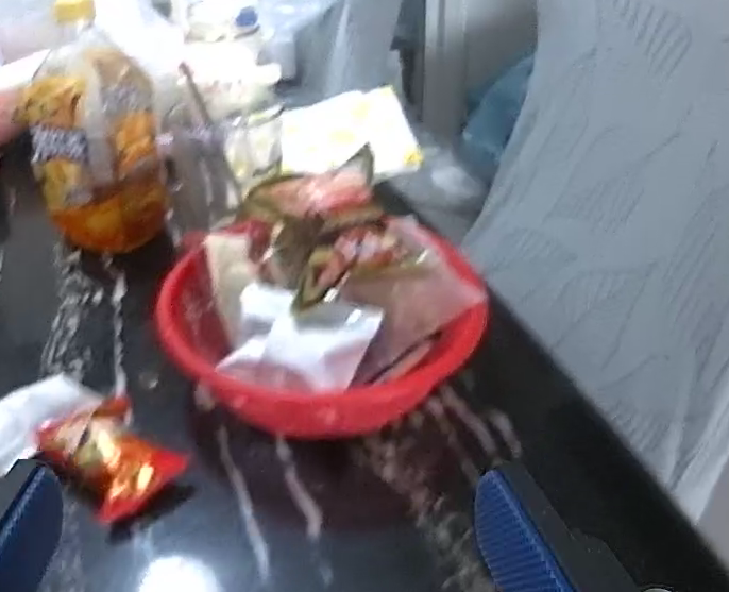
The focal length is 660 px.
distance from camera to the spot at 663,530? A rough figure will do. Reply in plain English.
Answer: About 0.30 metres.
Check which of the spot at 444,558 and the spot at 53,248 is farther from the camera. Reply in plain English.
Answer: The spot at 53,248, by depth.
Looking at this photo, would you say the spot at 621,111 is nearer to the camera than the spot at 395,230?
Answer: no
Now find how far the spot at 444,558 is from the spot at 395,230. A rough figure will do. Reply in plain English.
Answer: roughly 0.17 metres
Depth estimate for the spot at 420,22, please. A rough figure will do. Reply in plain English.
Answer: It's roughly 2.06 metres from the lens.
